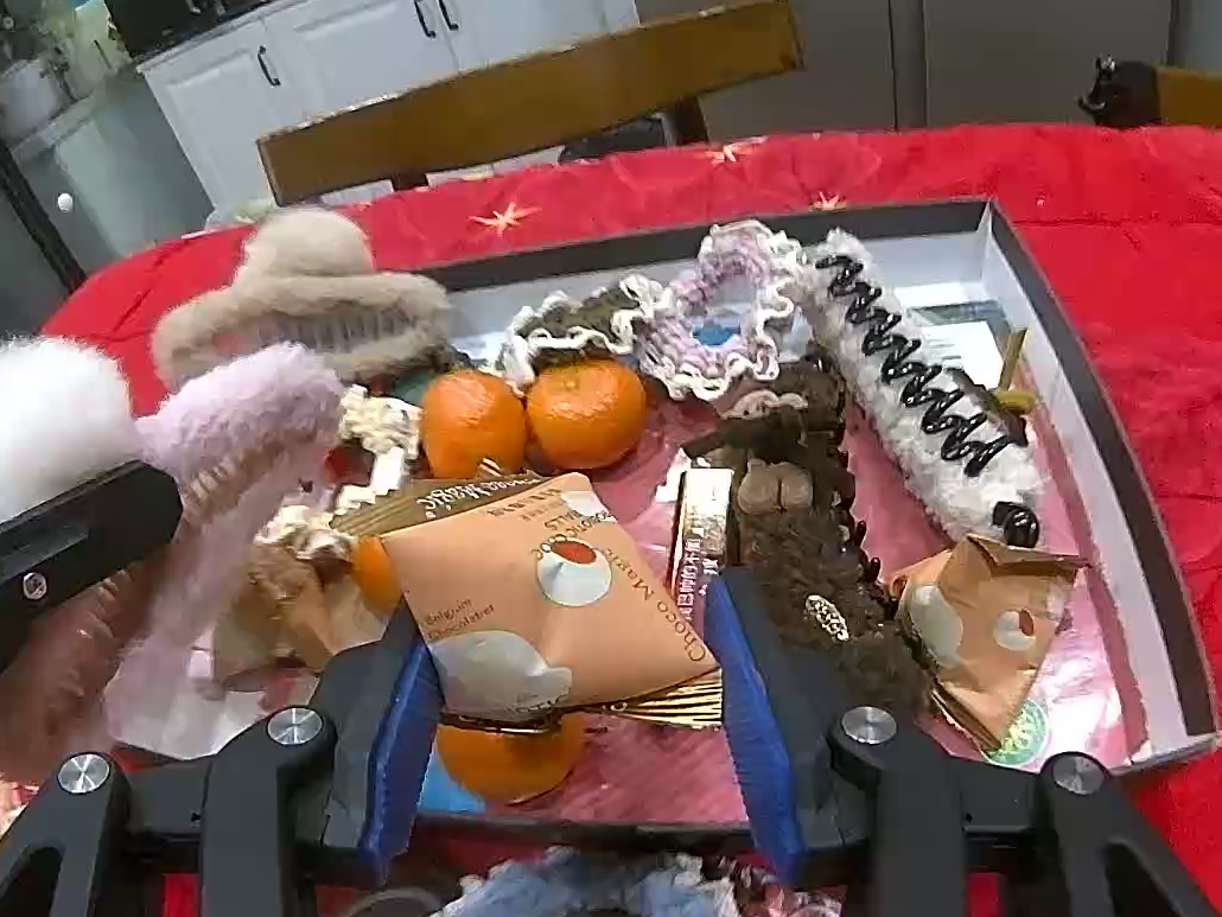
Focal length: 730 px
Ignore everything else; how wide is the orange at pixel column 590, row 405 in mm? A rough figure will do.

around 37 mm

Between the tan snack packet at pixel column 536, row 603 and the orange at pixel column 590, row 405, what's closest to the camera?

the tan snack packet

